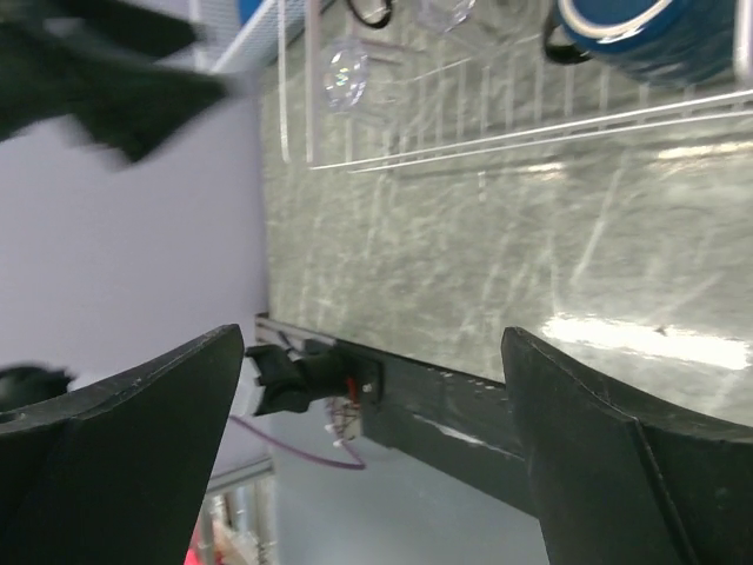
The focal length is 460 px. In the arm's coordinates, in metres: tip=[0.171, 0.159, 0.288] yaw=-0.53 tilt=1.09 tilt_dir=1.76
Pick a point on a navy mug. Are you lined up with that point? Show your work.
Navy mug: pixel (671, 44)
Where the gripper would land if it went straight down: (700, 270)
Gap right in the image ~ 0.012 m (measured in the arm's xy plane; from this camera angle, the point appears left of the landing spot)
Gap up in the image ~ 0.124 m
Image right, in the arm's axes = (cos(yaw), sin(yaw)) = (cos(-0.53), sin(-0.53)) = (0.863, -0.506)
Image up, in the arm's axes = (-sin(yaw), cos(yaw)) = (0.506, 0.863)
Move = gap right * image right + gap up * image up = 0.012 * (0.863, -0.506) + 0.124 * (0.506, 0.863) = (0.073, 0.101) m
Goal = tip + move = (0.171, 0.159) + (0.073, 0.101) = (0.244, 0.260) m
Length of the move = sqrt(0.073**2 + 0.101**2) = 0.125 m
Lined up (within 0.02 m)? 0.125 >= 0.02, so no
